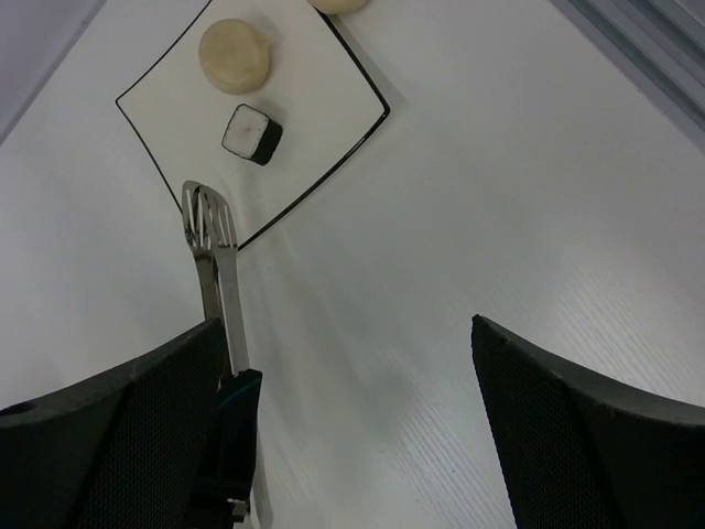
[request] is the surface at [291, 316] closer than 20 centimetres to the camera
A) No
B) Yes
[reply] A) No
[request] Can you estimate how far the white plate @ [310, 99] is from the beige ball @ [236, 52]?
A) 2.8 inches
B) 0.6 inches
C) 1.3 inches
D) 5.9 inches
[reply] A) 2.8 inches
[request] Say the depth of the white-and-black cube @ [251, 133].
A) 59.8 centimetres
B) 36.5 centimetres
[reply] B) 36.5 centimetres
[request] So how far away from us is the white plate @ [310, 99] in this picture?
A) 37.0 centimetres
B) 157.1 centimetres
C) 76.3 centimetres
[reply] A) 37.0 centimetres
